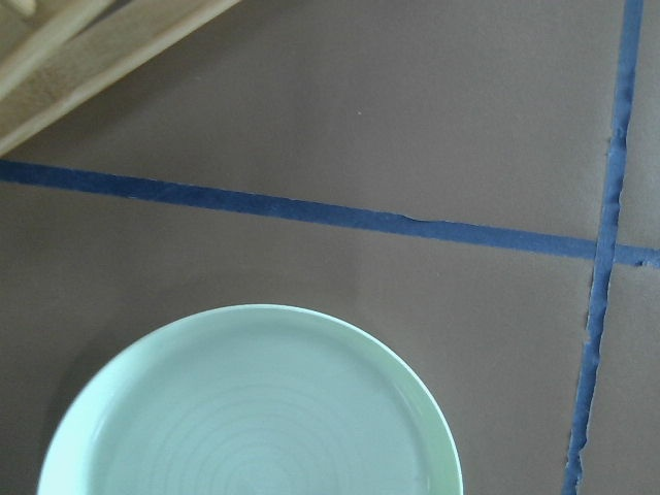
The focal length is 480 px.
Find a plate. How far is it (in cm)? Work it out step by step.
Position in the image: (255, 399)
Edge pixels: (74, 400), (433, 400)
Apparent size = 433 - 74 = 359 px
Physical size ≈ 16.9 cm
Distance from the camera = focal length · physical size / apparent size = 480 · 16.9 / 359 = 22.6 cm
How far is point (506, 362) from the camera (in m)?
0.245
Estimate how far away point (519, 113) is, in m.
0.242
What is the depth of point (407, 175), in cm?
23.9
